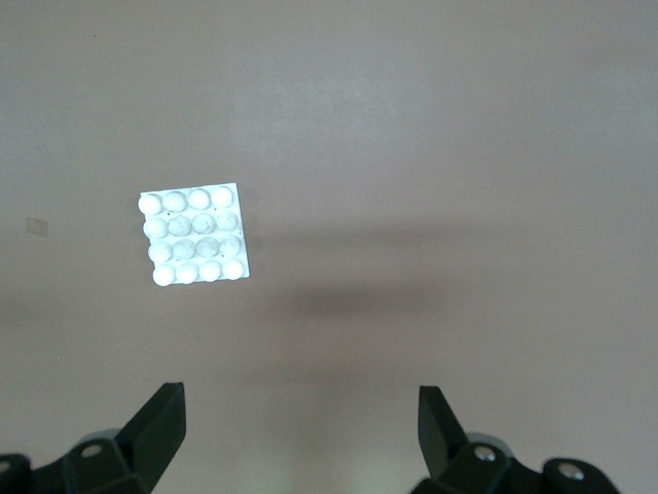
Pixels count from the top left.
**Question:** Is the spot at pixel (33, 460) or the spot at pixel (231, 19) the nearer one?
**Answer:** the spot at pixel (231, 19)

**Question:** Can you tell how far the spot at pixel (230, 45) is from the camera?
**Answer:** 19 inches

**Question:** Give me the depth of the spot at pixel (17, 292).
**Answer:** 22 inches

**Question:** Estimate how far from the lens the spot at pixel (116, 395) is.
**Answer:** 23 inches

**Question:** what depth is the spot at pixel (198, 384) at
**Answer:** 23 inches

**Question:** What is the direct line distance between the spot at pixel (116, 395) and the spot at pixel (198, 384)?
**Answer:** 5 inches

